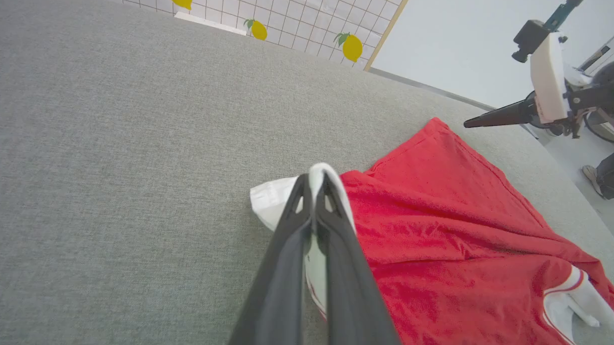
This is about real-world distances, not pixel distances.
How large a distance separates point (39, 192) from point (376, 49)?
976 millimetres

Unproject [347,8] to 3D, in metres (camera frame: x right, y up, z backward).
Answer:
(0.133, 0.538, -0.772)

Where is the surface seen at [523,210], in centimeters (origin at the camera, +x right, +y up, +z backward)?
(28.9, -5.1, -31.9)

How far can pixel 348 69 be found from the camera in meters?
0.420

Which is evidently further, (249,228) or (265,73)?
(265,73)

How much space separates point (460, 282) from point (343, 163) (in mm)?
151

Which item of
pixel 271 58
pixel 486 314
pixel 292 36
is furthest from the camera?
pixel 292 36

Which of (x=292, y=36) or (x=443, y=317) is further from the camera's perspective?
(x=292, y=36)

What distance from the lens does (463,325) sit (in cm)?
20.0

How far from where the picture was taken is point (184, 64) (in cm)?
26.7

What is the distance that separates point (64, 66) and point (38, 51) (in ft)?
0.121

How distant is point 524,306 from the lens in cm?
23.1

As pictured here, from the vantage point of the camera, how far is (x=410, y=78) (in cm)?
118.9

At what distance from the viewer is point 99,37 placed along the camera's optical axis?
25.3 cm

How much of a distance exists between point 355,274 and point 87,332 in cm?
16.5

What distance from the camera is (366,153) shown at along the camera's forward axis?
280 millimetres

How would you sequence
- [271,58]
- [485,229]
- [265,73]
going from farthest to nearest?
[271,58]
[265,73]
[485,229]

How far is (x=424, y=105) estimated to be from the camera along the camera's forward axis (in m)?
0.429

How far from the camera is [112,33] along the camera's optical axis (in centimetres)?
26.3

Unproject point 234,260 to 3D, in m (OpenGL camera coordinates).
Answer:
(-0.051, -0.063, -0.175)

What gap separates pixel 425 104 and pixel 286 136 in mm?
305

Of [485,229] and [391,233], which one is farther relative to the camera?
[485,229]

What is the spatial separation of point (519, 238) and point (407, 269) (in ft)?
0.491
